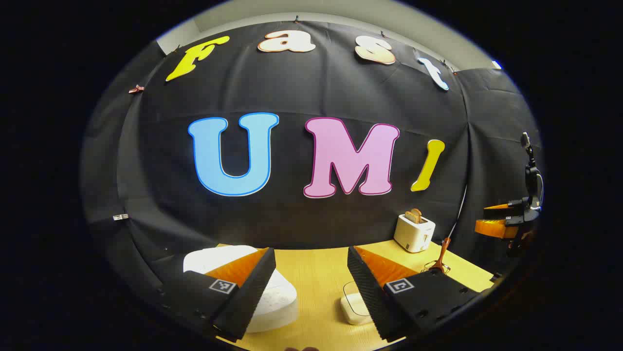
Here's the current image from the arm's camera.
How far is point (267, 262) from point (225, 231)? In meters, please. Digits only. 0.587
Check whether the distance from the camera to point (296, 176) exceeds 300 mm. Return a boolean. True
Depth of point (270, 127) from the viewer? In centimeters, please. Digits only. 45.2
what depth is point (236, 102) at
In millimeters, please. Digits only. 416
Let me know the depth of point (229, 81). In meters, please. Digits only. 0.387
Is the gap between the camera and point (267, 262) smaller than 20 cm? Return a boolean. True
